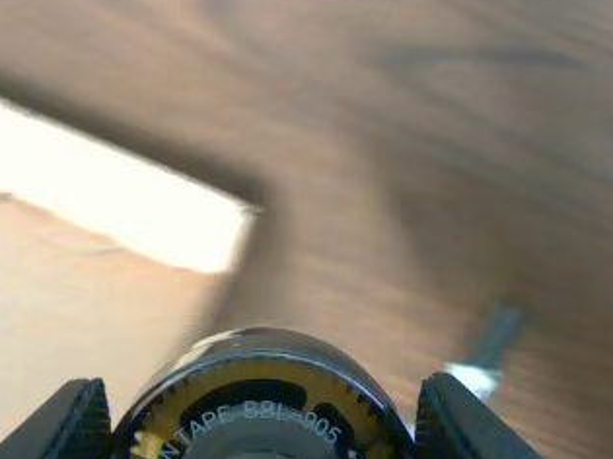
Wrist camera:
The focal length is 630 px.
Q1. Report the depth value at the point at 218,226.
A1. 0.285 meters

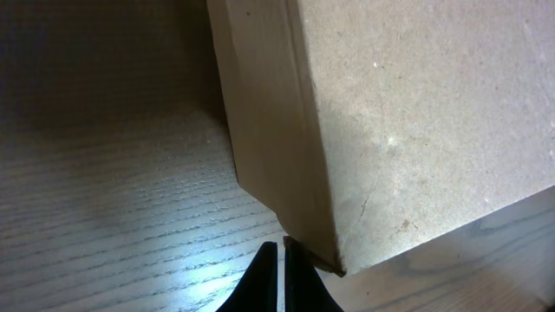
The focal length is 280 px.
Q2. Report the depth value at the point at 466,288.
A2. 0.272 meters

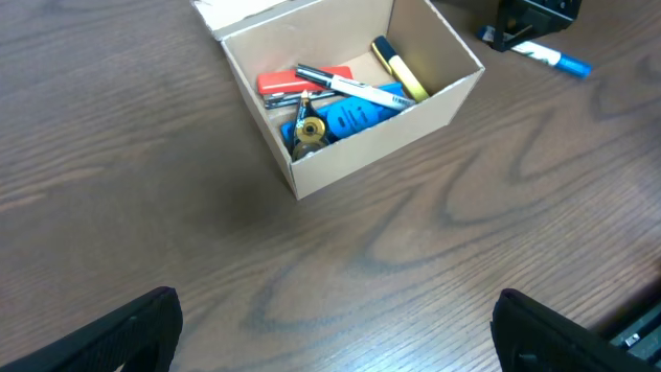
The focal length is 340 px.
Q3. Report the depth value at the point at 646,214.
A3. 0.350 meters

